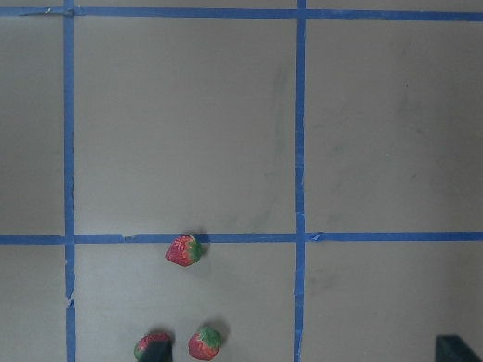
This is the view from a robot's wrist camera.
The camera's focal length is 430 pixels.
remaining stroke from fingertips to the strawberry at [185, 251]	27cm
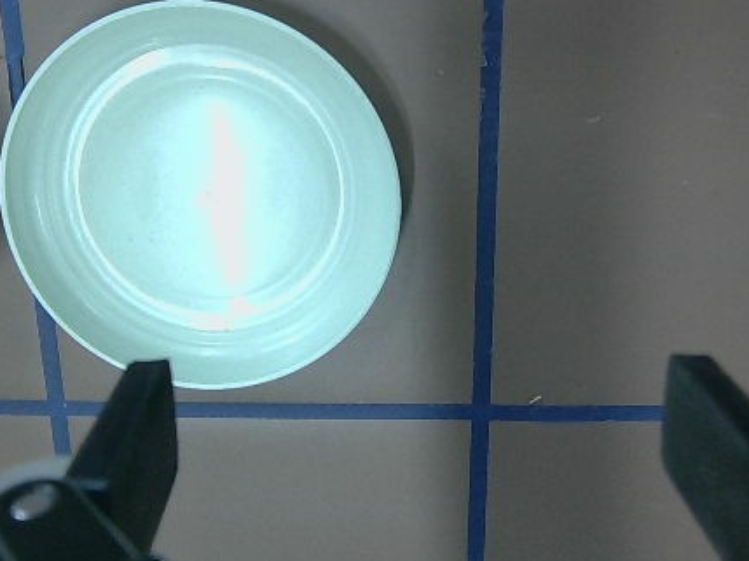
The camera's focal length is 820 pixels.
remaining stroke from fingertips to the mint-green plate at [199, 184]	26cm
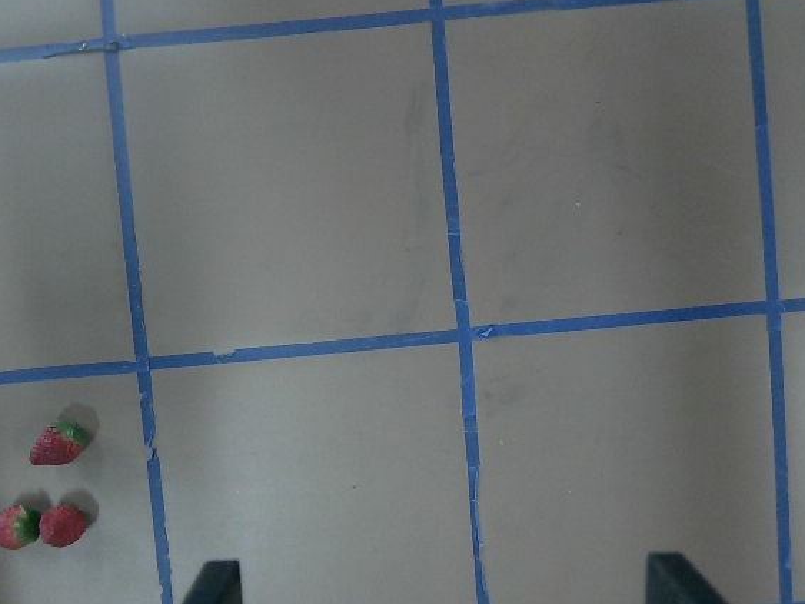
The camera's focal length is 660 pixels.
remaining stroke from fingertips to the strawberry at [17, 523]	31cm
